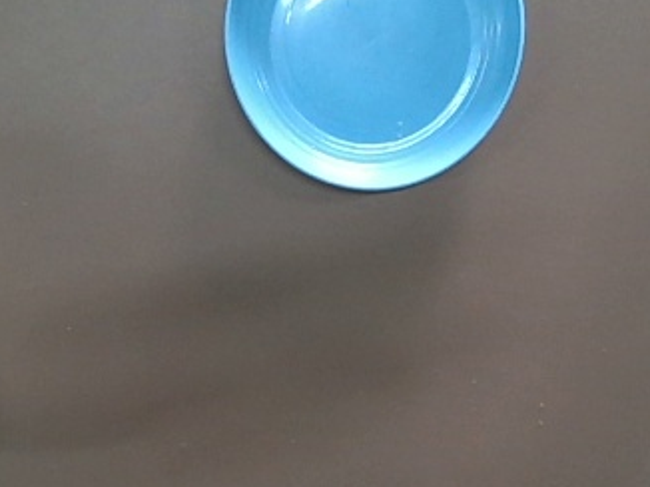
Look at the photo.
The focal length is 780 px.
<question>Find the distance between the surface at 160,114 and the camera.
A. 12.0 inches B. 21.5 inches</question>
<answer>B.</answer>
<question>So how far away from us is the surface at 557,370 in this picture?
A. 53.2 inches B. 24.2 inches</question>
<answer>B.</answer>
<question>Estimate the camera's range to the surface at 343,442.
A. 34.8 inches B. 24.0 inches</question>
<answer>B.</answer>
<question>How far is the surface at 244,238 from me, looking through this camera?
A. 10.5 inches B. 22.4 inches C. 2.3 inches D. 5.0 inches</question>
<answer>B.</answer>
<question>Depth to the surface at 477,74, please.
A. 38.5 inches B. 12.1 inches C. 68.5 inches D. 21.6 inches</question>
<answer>D.</answer>
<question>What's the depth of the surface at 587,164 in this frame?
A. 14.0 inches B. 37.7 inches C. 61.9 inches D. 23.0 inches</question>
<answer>D.</answer>
